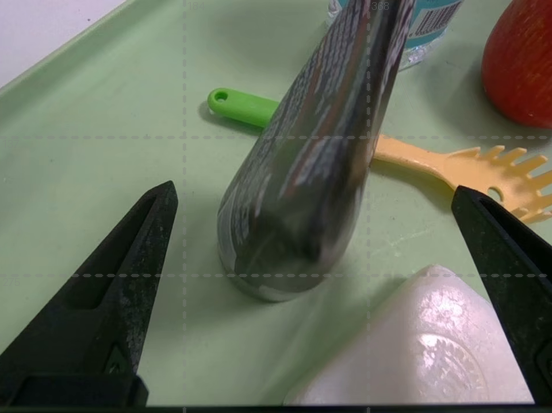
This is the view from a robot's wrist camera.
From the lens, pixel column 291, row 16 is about 218 millimetres away.
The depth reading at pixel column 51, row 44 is 191 millimetres.
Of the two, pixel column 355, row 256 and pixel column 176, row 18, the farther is pixel column 176, row 18.
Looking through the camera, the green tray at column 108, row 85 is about 182 millimetres away.
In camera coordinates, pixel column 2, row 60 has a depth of 184 millimetres.
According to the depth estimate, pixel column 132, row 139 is 173 millimetres from the camera.
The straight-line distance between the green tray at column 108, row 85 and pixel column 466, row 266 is 192 millimetres.
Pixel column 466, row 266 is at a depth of 170 millimetres.
